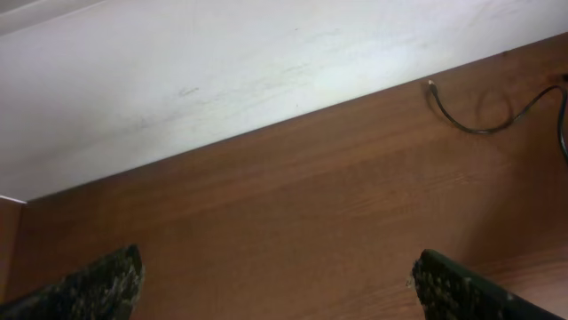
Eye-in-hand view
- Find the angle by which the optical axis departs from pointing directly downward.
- About 28 degrees.
